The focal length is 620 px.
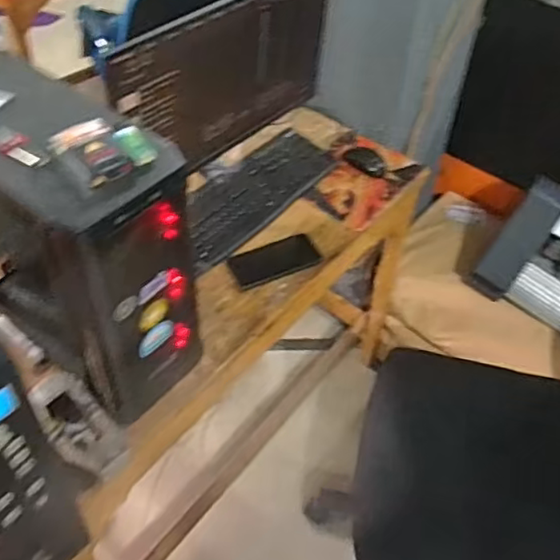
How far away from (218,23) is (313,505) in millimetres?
1215

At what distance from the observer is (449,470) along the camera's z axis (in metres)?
1.45

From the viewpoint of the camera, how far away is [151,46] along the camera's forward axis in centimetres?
92.1

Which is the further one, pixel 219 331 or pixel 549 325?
pixel 549 325

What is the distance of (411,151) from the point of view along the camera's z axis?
5.041ft

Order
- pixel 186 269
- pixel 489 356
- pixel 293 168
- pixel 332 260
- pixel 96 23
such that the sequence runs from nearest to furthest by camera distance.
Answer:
pixel 186 269
pixel 332 260
pixel 293 168
pixel 489 356
pixel 96 23

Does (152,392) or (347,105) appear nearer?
(152,392)

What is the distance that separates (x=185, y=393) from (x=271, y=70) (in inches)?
24.86

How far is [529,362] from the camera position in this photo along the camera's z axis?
1.62 m

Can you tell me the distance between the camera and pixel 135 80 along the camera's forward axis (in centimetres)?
92.0

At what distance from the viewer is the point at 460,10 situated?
1.30m

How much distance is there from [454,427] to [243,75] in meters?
0.91

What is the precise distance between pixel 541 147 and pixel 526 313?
518 mm

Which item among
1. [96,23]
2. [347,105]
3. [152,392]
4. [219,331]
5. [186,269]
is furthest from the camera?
[96,23]

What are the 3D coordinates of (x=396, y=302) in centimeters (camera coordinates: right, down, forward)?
(31.8, 5.2, 174.7)

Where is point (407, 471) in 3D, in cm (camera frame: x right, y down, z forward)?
(27.7, 41.2, 145.0)

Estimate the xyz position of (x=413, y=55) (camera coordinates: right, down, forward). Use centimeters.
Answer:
(29.2, -49.7, 132.1)

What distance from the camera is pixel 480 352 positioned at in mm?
1689

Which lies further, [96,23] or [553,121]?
[96,23]

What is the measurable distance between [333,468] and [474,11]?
46.74 inches

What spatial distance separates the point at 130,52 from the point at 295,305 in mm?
536

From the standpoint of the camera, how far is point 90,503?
3.022 feet

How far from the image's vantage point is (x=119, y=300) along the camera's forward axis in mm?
758
